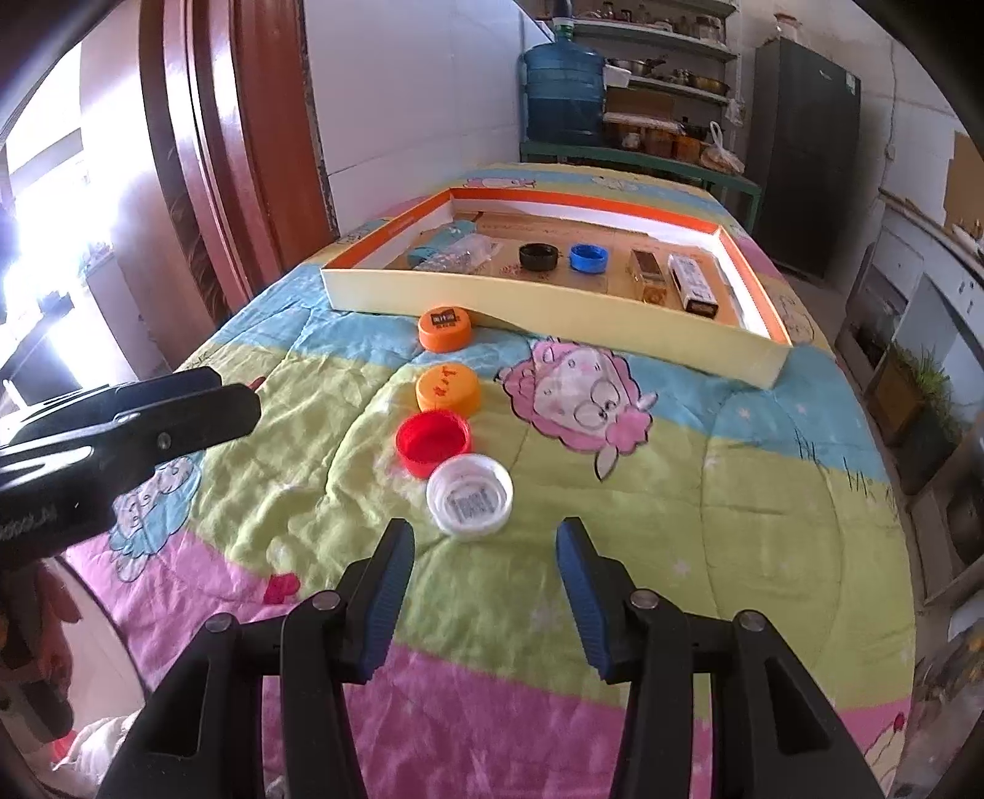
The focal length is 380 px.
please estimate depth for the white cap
About 0.138 m
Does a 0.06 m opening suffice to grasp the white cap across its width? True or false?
True
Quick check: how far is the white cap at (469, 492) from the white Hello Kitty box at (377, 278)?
About 0.155 m
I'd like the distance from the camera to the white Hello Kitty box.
About 0.216 m
